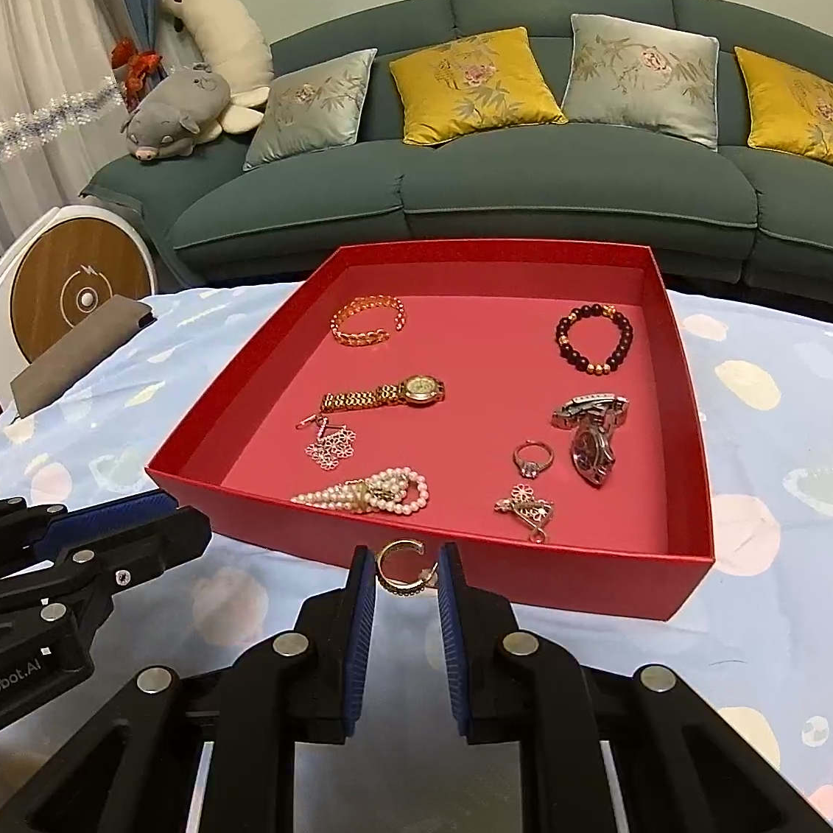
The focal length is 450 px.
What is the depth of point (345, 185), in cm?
85.9
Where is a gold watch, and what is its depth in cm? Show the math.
Pixel: (417, 392)
Edges: (322, 398), (444, 388)
Span in the image = √((444 − 322)² + (398 − 388)²) = 122 px
Physical span ≈ 7.5 cm
Depth = focal length × physical span / span in the image = 450 × 7.5 / 122 = 27.7 cm
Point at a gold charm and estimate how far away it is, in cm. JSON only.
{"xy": [536, 512], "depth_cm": 19.2}
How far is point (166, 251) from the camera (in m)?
1.102
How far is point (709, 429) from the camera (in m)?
0.203
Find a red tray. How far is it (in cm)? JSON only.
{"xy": [496, 398], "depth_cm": 25.2}
